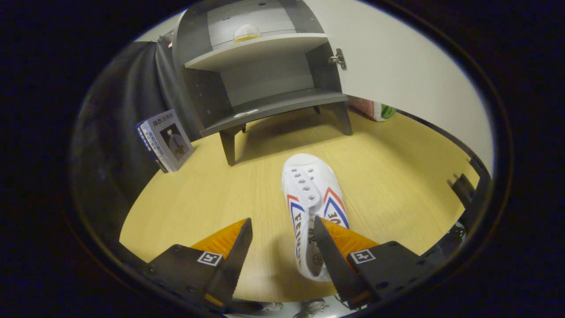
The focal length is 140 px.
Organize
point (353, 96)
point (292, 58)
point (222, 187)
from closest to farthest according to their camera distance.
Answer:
point (353, 96) < point (222, 187) < point (292, 58)

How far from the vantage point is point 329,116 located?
0.495 m

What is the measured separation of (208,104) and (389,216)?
1.491ft

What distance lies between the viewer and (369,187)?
21.4 centimetres

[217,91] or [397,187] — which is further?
[217,91]

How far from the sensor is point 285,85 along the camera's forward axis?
0.454 metres

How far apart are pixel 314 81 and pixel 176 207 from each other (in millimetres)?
626

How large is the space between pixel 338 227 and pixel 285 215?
0.115 m

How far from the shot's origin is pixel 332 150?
0.323 m

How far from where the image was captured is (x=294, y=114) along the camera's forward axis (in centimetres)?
59.6

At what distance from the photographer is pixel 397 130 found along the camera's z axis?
13.11 inches

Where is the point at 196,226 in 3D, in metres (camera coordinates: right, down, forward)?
(-0.181, 0.143, 0.225)

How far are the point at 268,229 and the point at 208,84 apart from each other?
1.381 feet

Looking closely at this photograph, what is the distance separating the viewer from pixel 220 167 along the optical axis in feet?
1.265

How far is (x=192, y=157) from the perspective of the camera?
505 mm

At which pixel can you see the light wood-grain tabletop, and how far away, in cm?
[198,194], 30.5 cm

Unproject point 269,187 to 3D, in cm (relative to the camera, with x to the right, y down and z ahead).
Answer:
(-3.4, 5.1, 27.5)

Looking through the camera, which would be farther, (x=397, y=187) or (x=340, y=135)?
(x=340, y=135)
